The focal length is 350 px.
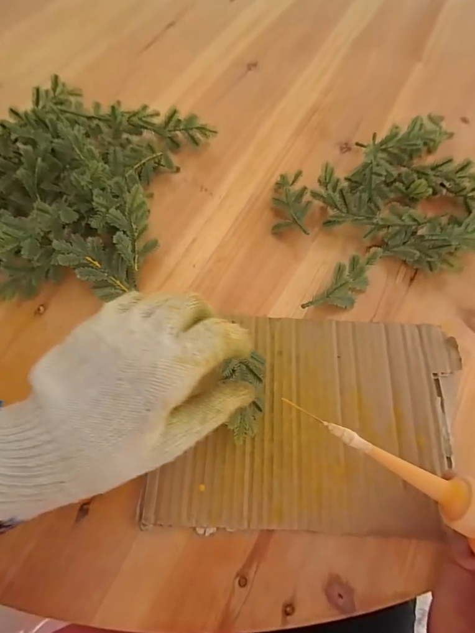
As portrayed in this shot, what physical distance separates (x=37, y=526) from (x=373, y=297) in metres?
0.340

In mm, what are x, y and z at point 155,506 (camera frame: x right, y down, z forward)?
(-60, 138, 253)

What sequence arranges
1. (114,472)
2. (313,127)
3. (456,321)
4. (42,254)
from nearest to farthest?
(114,472) < (42,254) < (456,321) < (313,127)

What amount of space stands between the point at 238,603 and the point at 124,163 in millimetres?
389

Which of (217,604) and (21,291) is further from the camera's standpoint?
(21,291)

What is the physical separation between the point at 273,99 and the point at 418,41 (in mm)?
278

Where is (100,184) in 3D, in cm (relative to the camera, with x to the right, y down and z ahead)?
(-12.5, -12.0, 31.5)

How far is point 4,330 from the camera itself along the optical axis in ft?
1.046

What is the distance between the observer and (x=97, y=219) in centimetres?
30.7

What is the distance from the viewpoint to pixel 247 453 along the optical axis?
272 millimetres

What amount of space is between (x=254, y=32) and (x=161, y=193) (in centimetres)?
33.3

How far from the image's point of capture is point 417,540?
0.841 ft

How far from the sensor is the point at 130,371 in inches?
6.67

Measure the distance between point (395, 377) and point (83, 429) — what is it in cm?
25.0

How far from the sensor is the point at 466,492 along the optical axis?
0.189m

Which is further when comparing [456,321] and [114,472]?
[456,321]

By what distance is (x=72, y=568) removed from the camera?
244 mm

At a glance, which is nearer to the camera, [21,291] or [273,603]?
[273,603]

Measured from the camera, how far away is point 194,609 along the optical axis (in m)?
0.237

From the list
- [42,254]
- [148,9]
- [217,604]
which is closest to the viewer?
[217,604]

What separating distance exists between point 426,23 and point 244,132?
396 millimetres

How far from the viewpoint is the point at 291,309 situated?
0.331 m

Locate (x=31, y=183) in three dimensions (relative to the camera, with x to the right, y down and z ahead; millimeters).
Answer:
(-203, -131, 342)
